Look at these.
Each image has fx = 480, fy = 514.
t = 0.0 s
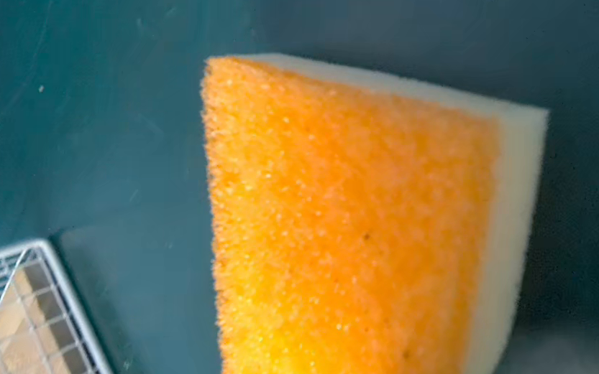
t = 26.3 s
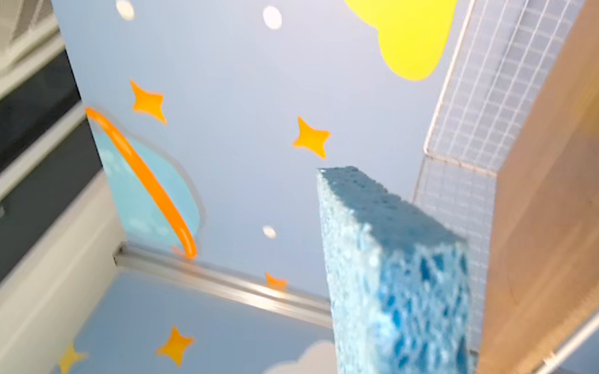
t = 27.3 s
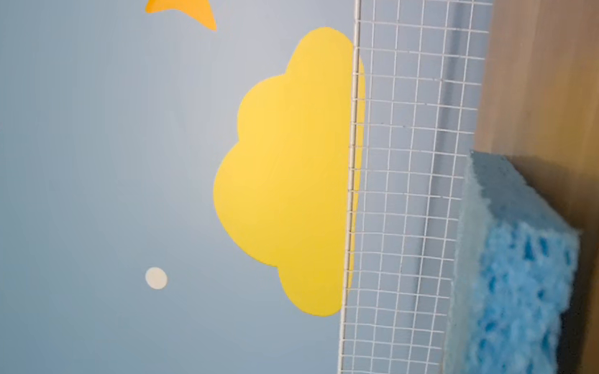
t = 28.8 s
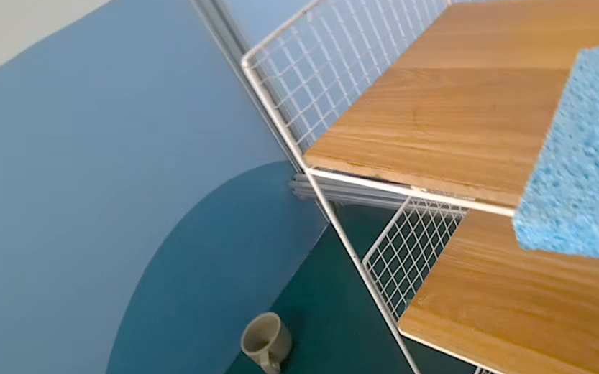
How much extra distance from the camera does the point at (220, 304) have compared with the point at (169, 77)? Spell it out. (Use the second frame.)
twenty-seven centimetres

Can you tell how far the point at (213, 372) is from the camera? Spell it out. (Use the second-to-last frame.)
fifty-two centimetres

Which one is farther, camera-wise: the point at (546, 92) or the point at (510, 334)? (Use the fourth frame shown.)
the point at (510, 334)

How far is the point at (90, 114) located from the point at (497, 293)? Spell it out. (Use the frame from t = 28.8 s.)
sixty centimetres

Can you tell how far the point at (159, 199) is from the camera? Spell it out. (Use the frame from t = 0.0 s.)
seventeen centimetres

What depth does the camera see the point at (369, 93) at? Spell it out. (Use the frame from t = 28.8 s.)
thirty-three centimetres

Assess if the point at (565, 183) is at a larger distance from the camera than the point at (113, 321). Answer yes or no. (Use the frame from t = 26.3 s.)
no

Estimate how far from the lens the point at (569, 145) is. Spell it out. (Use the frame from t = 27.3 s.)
nine centimetres

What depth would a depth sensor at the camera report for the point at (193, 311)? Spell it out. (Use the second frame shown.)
eighty-nine centimetres

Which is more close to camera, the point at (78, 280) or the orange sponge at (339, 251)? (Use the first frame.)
the orange sponge at (339, 251)

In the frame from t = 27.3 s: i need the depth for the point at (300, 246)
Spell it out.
forty-six centimetres

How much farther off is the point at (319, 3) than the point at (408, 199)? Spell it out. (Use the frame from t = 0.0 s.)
three centimetres

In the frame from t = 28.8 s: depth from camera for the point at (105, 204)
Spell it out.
seventy-six centimetres

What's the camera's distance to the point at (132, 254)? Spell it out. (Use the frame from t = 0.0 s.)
twenty centimetres

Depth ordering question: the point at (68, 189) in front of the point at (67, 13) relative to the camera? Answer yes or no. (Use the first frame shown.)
no

